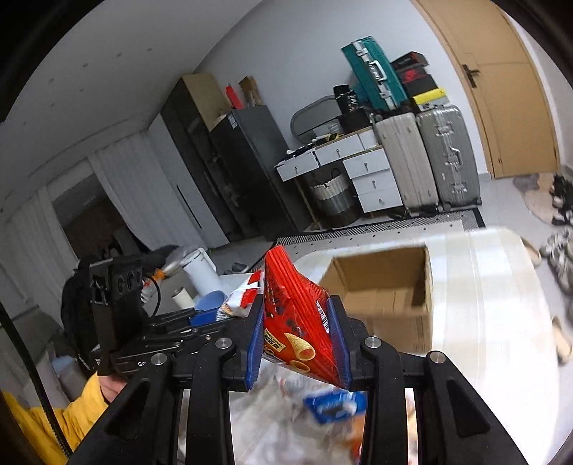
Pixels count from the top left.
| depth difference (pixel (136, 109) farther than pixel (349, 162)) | 0.41 m |
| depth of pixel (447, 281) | 0.38 m |
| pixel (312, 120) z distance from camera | 2.26 m |
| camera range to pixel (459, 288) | 0.34 m |
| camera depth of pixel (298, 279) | 0.12 m |
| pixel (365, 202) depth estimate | 2.05 m |
